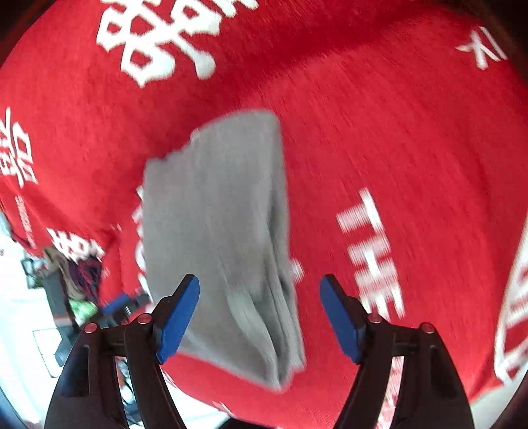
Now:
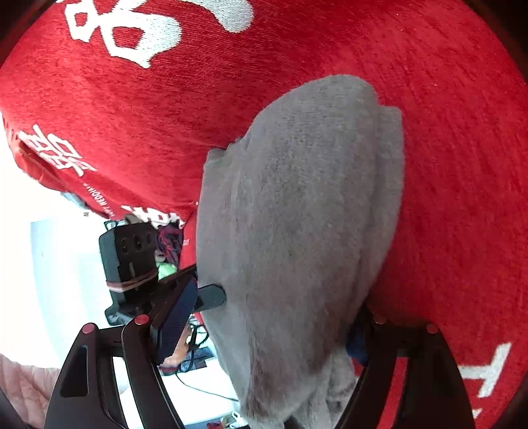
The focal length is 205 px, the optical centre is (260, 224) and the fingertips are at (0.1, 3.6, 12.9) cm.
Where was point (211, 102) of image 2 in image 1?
[166, 120]
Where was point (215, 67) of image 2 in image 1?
[180, 97]
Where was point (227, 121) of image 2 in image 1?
[170, 137]
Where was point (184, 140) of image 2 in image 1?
[136, 149]
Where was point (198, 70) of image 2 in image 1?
[169, 97]
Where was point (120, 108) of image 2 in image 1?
[102, 109]
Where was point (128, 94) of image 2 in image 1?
[115, 100]
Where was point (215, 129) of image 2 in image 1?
[160, 142]
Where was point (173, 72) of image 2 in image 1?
[155, 94]
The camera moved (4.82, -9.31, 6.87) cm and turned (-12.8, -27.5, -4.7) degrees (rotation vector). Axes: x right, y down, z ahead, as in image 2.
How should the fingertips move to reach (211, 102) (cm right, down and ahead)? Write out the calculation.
Same point in image 1: (166, 120)
Lens distortion: too large to triangulate
Estimated depth ≈ 17.3 cm
Right of the camera ≈ -4.9 cm
Down from the camera ≈ -12.1 cm
From the fingertips = (right, down, depth) − fingertips = (-4.9, -12.1, 17.3) − (0.1, 3.6, 12.9) = (-5.0, -15.7, 4.4) cm
If I closed now, would that point be between the fingertips? no
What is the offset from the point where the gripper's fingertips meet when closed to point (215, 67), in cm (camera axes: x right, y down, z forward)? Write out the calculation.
Same point in image 1: (180, 97)
Lens distortion: too large to triangulate
Estimated depth ≈ 12.5 cm
Right of the camera ≈ -3.6 cm
Down from the camera ≈ -12.6 cm
From the fingertips = (right, down, depth) − fingertips = (-3.6, -12.6, 12.5) − (0.1, 3.6, 12.9) = (-3.7, -16.2, -0.4) cm
If I closed now, would that point be between the fingertips? no
